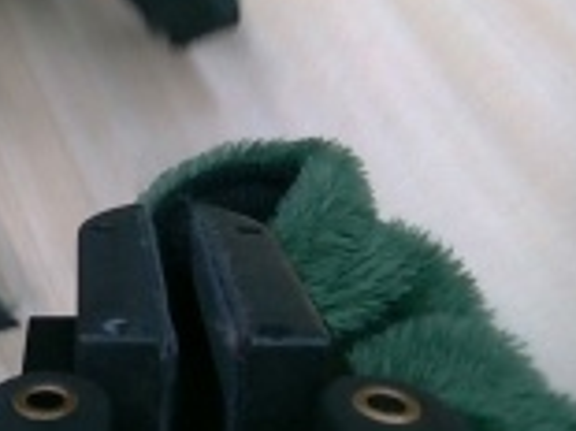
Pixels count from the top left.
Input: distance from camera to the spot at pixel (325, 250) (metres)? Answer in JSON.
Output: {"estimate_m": 0.104}
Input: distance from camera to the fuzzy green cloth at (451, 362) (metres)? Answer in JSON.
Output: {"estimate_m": 0.100}
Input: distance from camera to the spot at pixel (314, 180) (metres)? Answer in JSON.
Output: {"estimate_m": 0.108}
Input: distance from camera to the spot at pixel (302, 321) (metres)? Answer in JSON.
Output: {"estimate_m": 0.078}
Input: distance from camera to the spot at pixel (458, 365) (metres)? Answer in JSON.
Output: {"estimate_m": 0.100}
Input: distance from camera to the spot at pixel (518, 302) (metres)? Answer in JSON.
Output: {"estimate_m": 0.165}
